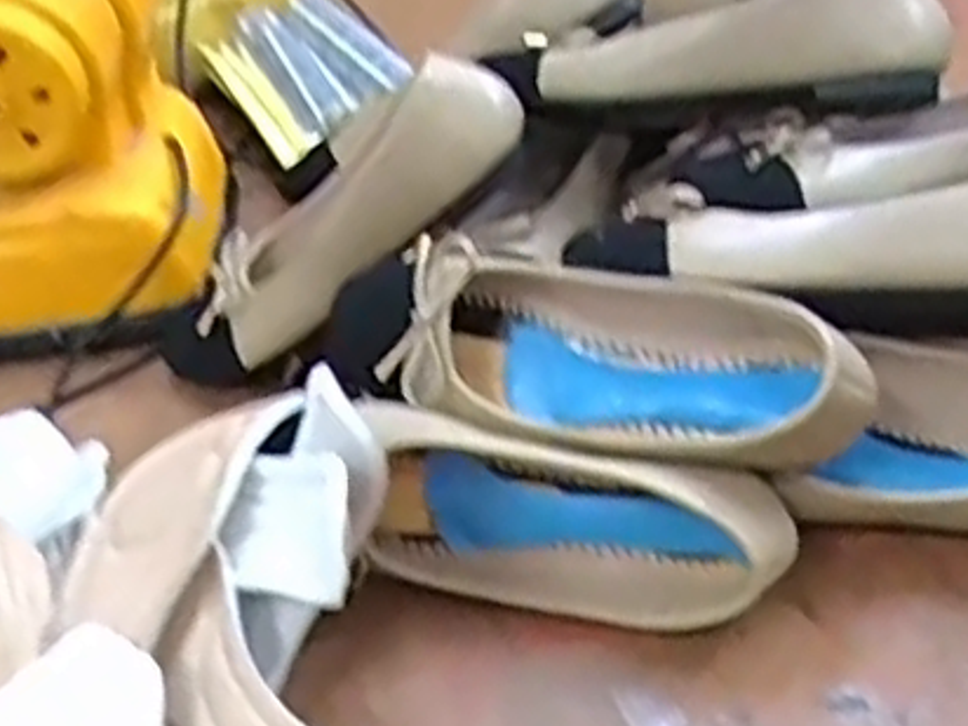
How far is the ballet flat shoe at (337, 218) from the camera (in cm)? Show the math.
Opposite edges: (175, 373), (499, 77)
Real span across the view ~ 23.0 cm
Span in the image = sqrt((499 - 175)**2 + (373 - 77)**2) = 439 px
Focal length ~ 1310 px
Distance from the camera = focal length * real span / span in the image = 1310 * 23.0 / 439 = 68.6 cm
